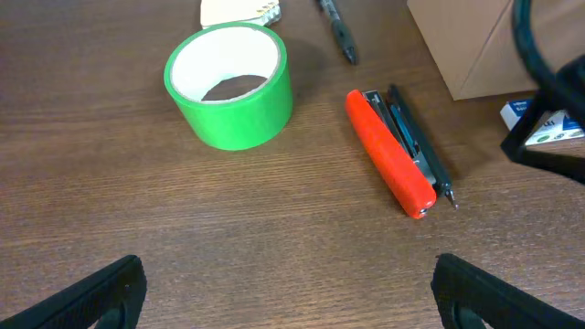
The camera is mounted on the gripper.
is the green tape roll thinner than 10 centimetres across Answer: Yes
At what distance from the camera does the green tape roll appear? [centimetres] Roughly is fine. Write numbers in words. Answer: Twenty-five centimetres
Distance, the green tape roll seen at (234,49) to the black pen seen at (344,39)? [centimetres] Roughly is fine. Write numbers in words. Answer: Ten centimetres
